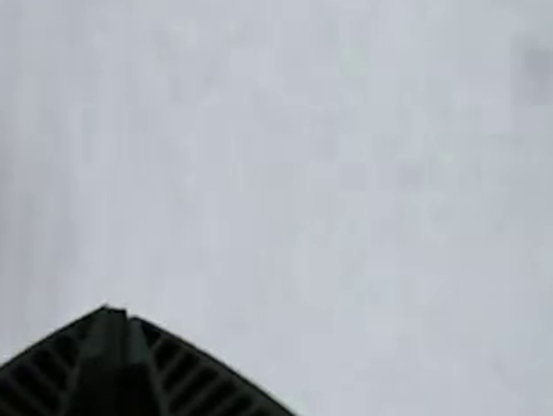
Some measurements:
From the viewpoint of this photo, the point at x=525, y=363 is 19.1 cm away.
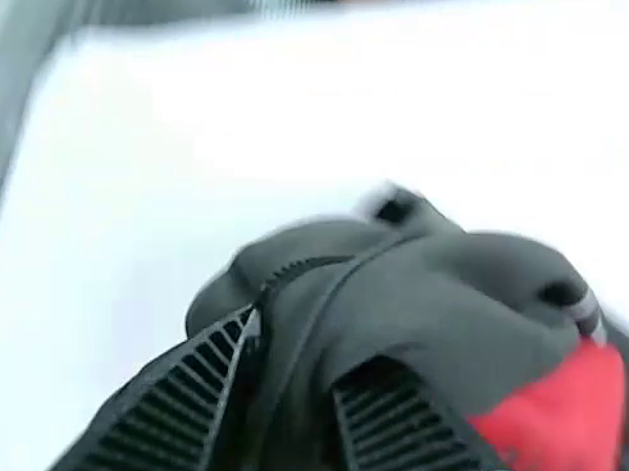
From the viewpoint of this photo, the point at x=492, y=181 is 38.1 cm away.
